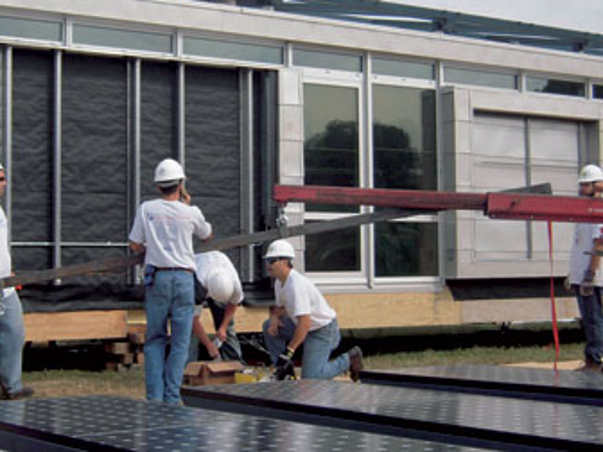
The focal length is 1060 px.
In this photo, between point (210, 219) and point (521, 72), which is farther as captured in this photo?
point (521, 72)

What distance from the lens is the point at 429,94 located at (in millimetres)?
14222

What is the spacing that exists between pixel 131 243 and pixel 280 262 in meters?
1.45

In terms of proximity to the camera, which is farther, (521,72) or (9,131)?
(521,72)

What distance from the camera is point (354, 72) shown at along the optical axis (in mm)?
13603

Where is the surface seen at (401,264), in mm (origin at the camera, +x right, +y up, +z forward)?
(1301, -504, 13893)

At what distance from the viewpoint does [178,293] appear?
755 centimetres

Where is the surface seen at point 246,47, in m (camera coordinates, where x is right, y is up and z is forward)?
(-0.67, 2.19, 12.96)

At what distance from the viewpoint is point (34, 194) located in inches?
441

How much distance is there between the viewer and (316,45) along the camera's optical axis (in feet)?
43.7

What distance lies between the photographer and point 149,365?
744 cm

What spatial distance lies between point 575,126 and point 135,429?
12534 millimetres

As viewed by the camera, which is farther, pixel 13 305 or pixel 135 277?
pixel 135 277

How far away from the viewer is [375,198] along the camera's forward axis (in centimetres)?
677

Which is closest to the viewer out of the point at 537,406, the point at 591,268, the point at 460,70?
the point at 537,406

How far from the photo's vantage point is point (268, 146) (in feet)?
41.2

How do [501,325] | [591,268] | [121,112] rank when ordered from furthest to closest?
[501,325] → [121,112] → [591,268]

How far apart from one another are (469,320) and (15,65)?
21.9 ft

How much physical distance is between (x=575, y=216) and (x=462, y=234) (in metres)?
6.55

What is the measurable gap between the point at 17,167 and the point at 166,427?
7.71 metres

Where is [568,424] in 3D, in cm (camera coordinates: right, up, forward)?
(101, -76, 407)

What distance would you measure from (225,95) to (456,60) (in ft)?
12.2

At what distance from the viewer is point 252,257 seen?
1222 centimetres
